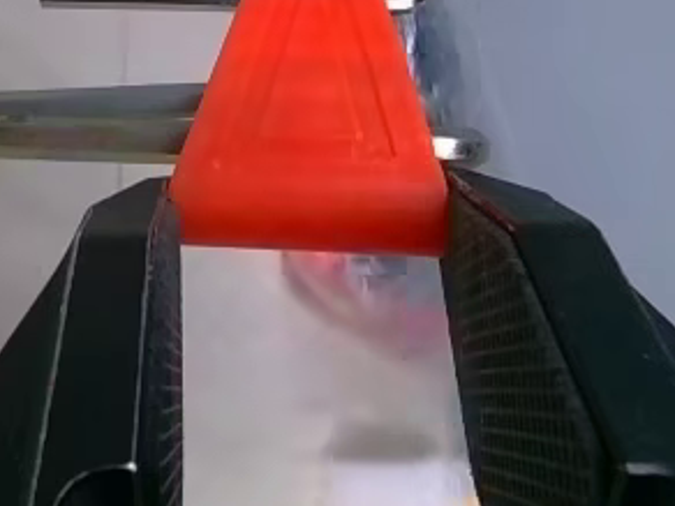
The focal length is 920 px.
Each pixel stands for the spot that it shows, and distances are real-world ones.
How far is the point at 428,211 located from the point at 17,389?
4.6 cm

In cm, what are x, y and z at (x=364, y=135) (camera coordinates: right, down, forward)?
(0.3, -1.3, 10.0)

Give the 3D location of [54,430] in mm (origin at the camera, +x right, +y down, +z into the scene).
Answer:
(-19, 12, 62)

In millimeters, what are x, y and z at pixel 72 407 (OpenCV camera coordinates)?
(-19, 11, 63)

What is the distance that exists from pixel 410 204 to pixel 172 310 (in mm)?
28

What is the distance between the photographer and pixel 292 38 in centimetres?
11.1

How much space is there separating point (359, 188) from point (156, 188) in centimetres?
2.0

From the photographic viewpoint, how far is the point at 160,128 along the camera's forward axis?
11.1 centimetres

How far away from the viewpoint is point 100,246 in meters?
0.075

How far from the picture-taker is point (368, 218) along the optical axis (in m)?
0.094

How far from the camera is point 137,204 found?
8.5 cm

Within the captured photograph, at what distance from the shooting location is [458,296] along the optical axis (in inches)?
3.56

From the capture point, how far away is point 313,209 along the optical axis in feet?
0.305

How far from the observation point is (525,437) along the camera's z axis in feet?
0.244

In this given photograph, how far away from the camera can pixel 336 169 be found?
3.70 inches

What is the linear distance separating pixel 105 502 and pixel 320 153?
46 mm
